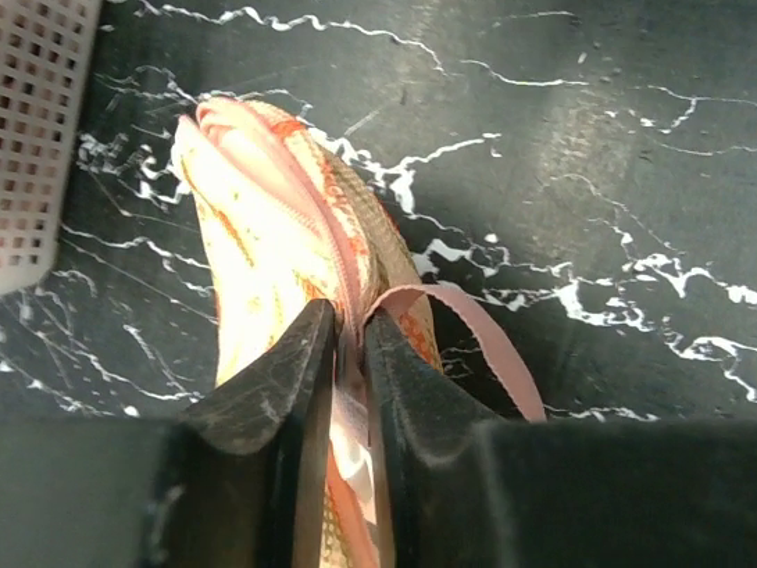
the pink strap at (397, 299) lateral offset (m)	right 0.012
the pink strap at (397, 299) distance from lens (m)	0.141
